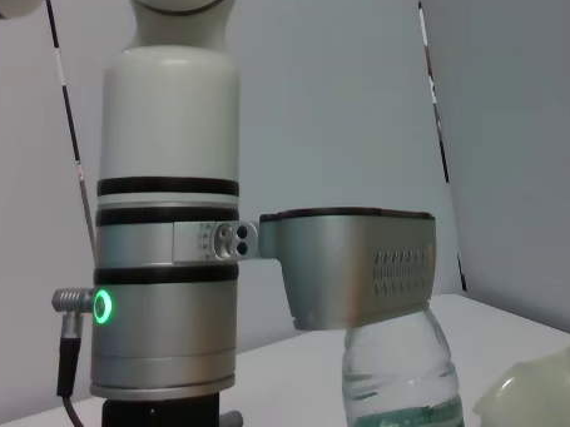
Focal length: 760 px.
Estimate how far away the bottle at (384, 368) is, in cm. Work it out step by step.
Physical span ≈ 5.7 cm
Edge pixels: (342, 368), (455, 368)
Span in the image = 455 - 342 = 113 px
Depth = focal length · physical span / span in the image = 760 · 5.7 / 113 = 38.3 cm
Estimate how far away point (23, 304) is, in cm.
74.2
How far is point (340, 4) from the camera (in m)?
0.862
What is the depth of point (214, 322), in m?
0.331
